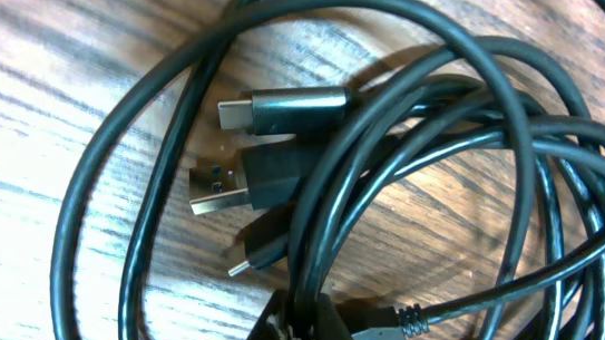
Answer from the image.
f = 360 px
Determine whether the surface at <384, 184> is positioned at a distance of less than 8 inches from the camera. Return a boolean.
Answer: True
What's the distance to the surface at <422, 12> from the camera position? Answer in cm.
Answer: The z-distance from the camera to the surface at <422, 12> is 8.0 centimeters.
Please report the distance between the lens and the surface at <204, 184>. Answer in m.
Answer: The surface at <204, 184> lies at roughly 0.084 meters from the camera.
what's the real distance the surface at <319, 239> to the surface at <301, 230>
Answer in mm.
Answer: The distance separating the surface at <319, 239> and the surface at <301, 230> is roughly 5 millimeters.
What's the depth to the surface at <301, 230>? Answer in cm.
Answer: In this image, the depth of the surface at <301, 230> is roughly 8.3 centimeters.
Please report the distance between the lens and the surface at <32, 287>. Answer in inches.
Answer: Measured from the camera, the surface at <32, 287> is 3.4 inches away.
